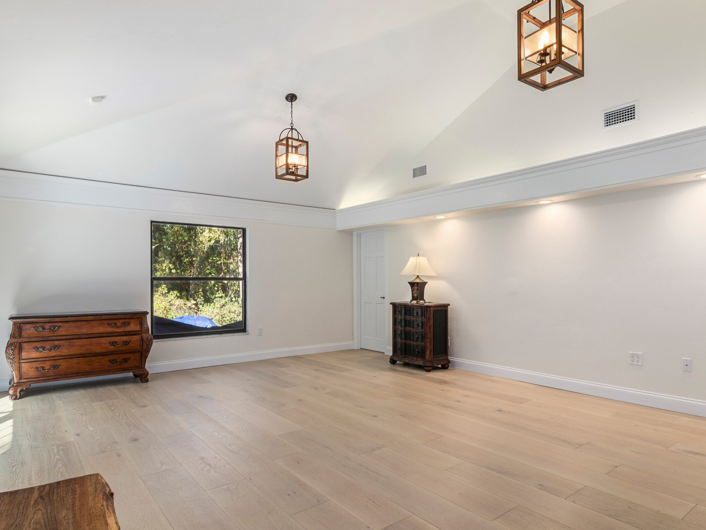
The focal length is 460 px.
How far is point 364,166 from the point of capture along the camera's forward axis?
21.1 ft

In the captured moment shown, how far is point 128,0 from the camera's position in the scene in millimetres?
2467

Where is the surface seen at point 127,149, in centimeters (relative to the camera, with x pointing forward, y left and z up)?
(516, 239, 122)

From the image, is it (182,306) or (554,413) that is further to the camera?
(182,306)

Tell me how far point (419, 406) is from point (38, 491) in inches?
128

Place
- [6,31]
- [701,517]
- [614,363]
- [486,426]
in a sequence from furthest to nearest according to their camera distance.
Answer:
[614,363], [486,426], [6,31], [701,517]

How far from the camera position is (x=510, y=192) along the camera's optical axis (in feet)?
15.6

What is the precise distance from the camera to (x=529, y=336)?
4.89 meters

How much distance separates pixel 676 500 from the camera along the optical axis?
2195mm

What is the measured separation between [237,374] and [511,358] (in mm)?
3249

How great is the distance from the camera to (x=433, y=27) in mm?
4370

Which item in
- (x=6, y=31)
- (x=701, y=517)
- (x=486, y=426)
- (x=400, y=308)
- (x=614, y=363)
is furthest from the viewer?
(x=400, y=308)

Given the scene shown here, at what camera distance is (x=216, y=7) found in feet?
8.93

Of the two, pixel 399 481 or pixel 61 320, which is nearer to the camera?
pixel 399 481

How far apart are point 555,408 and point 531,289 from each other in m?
1.42

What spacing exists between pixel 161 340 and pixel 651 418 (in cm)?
538

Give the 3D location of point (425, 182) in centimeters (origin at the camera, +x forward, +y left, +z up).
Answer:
(625, -100, 111)

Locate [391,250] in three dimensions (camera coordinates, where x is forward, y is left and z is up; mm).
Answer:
(6884, -594, 204)

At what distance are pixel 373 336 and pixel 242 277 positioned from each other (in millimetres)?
2227

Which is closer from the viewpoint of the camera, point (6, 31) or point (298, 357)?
point (6, 31)

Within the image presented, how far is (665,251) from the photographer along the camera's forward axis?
3825 mm

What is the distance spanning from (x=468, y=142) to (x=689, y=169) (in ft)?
8.64

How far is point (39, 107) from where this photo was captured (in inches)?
145
